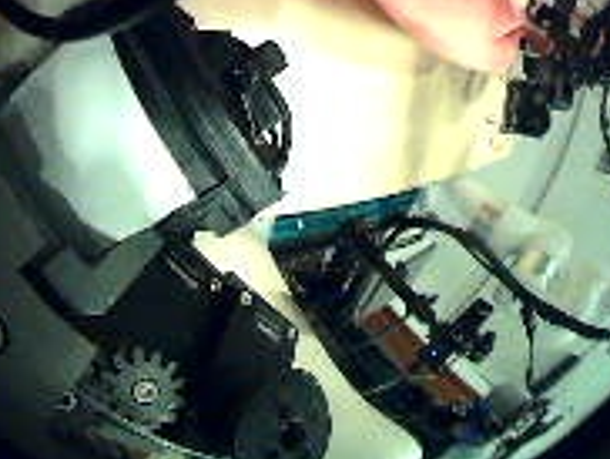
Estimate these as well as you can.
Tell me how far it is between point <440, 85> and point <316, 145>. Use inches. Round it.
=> 8 inches
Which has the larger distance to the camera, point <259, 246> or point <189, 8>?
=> point <259, 246>
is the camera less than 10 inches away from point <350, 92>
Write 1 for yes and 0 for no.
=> 1
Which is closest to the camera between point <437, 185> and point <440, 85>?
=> point <440, 85>
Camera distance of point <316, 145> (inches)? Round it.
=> 9 inches
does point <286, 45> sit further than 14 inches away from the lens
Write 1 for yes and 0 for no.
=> 0
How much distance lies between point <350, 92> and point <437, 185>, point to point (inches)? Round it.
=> 15 inches
